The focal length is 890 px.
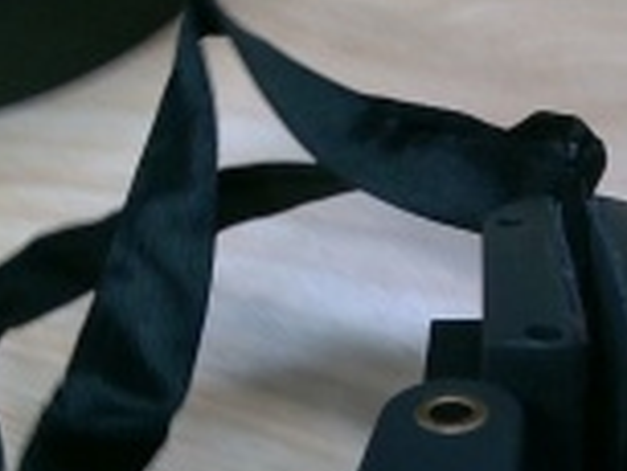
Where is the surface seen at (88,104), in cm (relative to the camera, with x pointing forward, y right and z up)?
(20.2, -4.6, 2.8)

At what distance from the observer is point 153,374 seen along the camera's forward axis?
0.15 m

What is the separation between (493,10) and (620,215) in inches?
4.04

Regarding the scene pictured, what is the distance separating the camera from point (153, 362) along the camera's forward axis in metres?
0.15

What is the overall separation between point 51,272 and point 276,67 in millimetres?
58

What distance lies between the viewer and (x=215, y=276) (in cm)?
17.1

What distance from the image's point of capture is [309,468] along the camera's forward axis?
0.480 feet

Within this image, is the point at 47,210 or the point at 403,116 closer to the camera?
the point at 403,116

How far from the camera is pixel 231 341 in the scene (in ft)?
0.53

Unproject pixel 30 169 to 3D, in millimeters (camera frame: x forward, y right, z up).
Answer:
(195, -55, 13)

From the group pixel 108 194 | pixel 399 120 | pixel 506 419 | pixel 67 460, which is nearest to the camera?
pixel 506 419

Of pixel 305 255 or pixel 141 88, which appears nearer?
pixel 305 255

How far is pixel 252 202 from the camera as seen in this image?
0.584ft

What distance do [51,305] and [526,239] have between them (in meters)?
0.11

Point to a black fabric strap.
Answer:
[141,223]

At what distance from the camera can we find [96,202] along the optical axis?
187 mm

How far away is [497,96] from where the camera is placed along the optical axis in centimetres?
18.1
